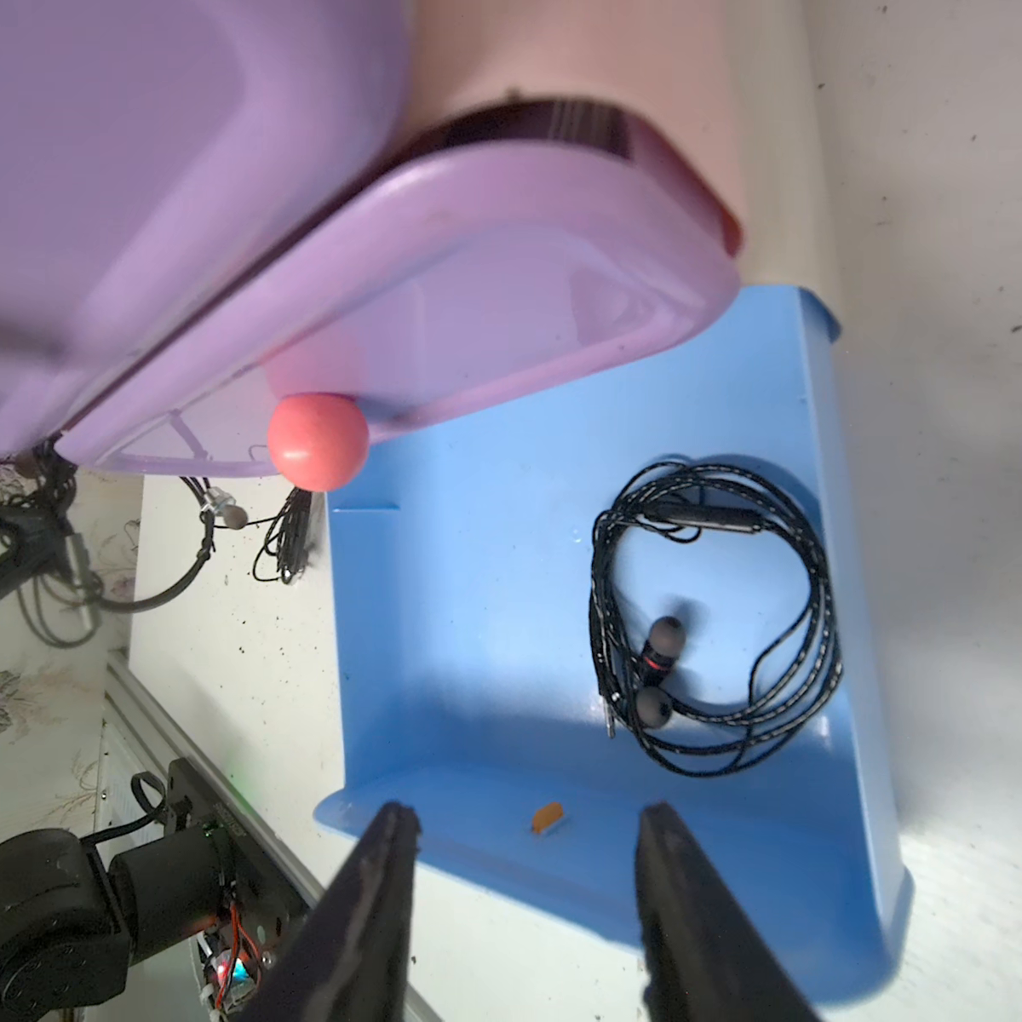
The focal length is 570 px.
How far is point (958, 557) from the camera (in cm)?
14.9
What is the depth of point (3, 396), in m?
0.111
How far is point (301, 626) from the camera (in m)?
0.361
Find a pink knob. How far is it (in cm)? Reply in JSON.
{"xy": [318, 423], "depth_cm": 13.3}
